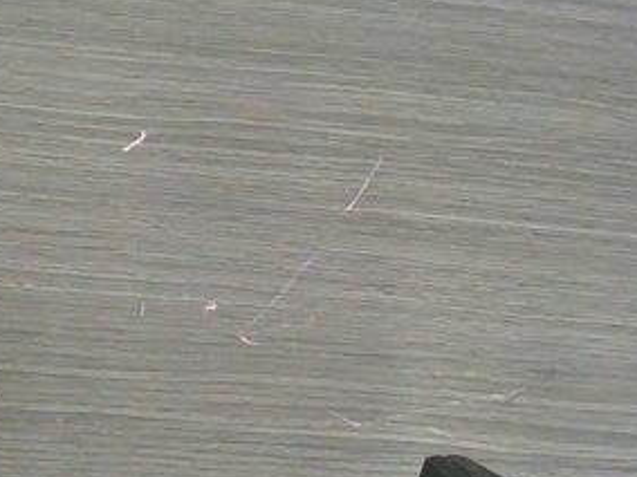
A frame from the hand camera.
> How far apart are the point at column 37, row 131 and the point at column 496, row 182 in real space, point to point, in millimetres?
186 mm
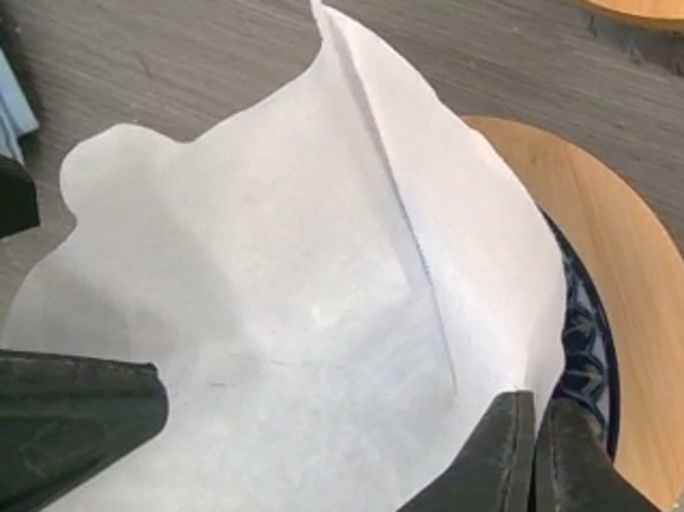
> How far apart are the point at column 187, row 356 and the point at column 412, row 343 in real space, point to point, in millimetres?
41 mm
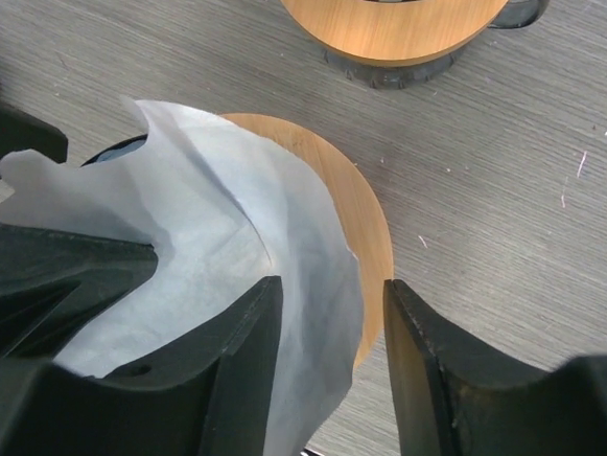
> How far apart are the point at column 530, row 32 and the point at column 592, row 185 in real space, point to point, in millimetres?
107 mm
